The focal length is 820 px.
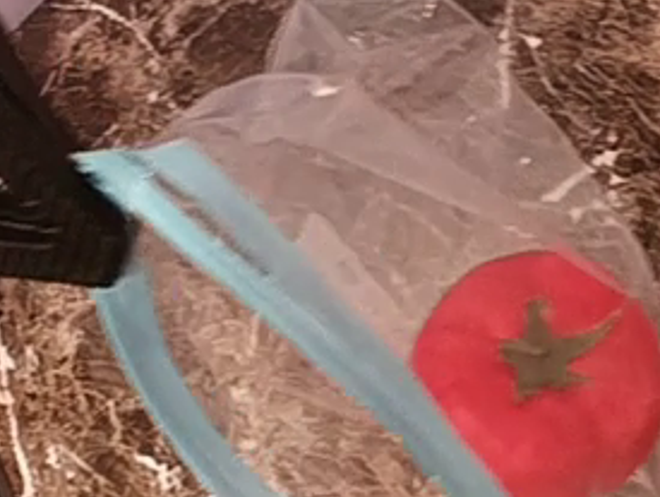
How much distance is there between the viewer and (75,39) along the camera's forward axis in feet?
1.810

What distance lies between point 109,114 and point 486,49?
0.784ft

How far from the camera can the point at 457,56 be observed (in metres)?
0.401

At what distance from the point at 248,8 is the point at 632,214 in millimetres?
271

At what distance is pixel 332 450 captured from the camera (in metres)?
0.344

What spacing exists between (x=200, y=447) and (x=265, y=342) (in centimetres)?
19.3

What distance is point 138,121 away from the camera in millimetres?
483

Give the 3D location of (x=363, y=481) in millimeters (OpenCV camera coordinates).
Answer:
(13, 97, 333)

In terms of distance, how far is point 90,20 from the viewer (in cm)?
55.3

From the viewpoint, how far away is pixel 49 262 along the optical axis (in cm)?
16.1

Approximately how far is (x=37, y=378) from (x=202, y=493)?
13.0cm

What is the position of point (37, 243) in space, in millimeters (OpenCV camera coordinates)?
(-59, 0, 159)

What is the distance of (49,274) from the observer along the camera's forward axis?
162mm

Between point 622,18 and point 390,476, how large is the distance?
9.49 inches

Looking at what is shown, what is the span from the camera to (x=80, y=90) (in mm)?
523

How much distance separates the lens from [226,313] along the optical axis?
39.6 cm

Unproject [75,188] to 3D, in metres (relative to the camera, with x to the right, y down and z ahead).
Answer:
(-0.049, -0.011, 0.154)

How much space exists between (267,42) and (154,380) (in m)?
0.322
